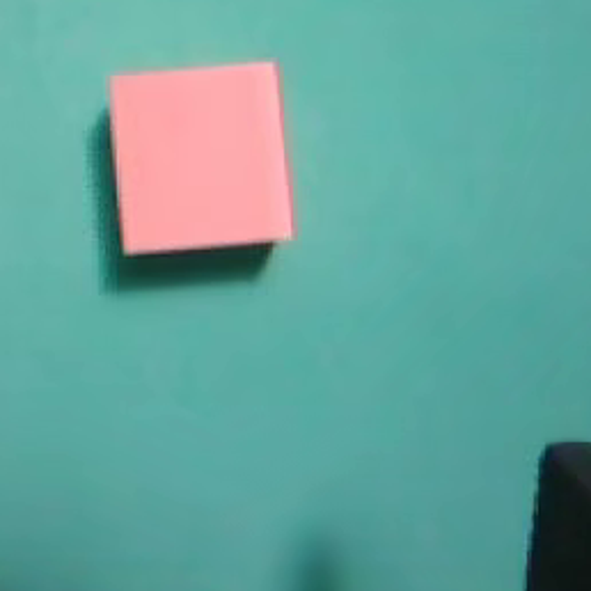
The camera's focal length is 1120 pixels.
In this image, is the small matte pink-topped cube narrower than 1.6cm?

No

